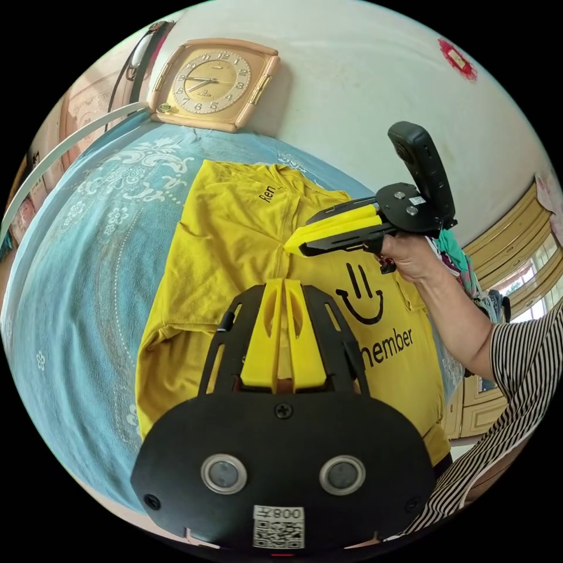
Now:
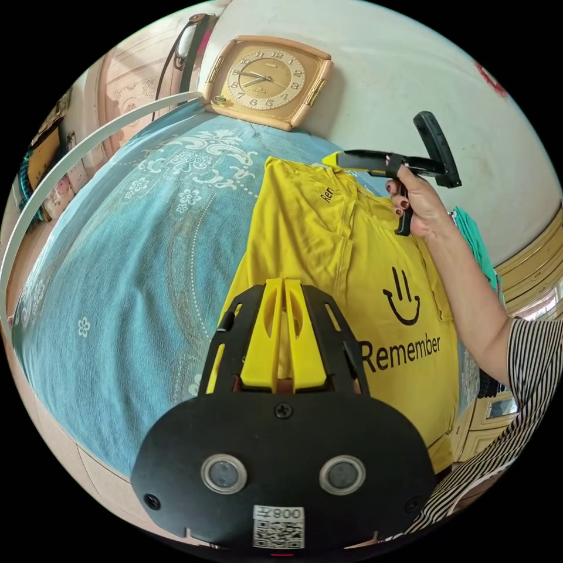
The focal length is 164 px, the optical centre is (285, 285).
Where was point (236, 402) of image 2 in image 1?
on the gripper
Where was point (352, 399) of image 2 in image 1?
on the gripper
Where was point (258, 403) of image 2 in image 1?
on the gripper
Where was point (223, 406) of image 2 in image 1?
on the gripper
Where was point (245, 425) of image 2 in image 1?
on the gripper
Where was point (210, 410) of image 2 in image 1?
on the gripper
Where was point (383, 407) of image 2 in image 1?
on the gripper
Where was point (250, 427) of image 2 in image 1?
on the gripper
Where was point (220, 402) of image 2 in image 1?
on the gripper
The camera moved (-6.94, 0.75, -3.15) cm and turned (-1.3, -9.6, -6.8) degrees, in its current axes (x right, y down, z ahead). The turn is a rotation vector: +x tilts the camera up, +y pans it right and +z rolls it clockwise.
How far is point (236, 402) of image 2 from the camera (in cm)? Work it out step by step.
Match in image 1: it moves with the camera, so can't triangulate
Depth by eye ≈ 4.8 cm
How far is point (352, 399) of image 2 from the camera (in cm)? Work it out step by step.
Match in image 1: it moves with the camera, so can't triangulate
Depth by eye ≈ 4.9 cm
